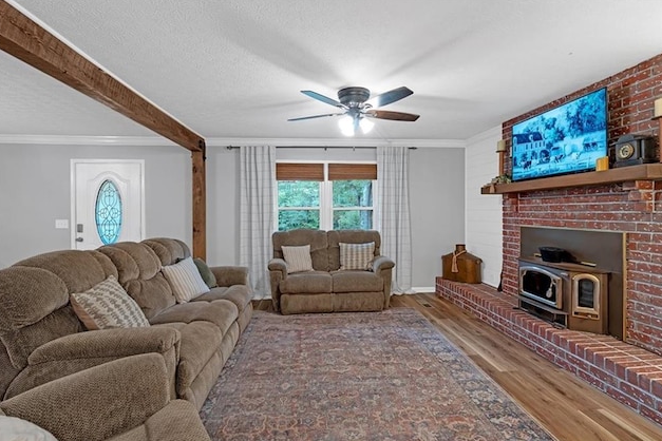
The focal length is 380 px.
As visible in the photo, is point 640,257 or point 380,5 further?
point 640,257

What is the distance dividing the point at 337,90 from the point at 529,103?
2.08m

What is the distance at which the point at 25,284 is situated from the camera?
1.93 metres

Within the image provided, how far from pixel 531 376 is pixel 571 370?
329 mm

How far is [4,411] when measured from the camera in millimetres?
1333

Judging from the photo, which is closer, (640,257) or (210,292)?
(640,257)

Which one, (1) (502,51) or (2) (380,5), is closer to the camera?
(2) (380,5)

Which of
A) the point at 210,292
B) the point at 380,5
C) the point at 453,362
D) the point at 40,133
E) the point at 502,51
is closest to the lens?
the point at 380,5

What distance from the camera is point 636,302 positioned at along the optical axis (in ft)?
9.41

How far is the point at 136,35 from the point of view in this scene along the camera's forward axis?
7.83 feet

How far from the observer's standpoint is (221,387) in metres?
2.72

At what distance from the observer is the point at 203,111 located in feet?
13.5

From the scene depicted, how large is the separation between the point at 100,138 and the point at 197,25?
402 cm

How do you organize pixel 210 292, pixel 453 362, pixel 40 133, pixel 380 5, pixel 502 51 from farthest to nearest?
1. pixel 40 133
2. pixel 210 292
3. pixel 453 362
4. pixel 502 51
5. pixel 380 5

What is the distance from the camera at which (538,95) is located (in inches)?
143

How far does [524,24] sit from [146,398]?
9.14 ft

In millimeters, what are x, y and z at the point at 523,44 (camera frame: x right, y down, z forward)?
(1278, -1170, 2524)

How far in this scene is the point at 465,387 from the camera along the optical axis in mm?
2696

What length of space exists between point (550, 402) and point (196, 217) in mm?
4484

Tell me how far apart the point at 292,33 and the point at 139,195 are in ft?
13.7

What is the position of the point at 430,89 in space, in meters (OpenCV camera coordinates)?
(0.89, -1.18, 3.40)

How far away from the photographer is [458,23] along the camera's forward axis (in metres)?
2.24

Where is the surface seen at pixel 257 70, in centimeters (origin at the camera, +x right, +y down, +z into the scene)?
(-57, -116, 292)
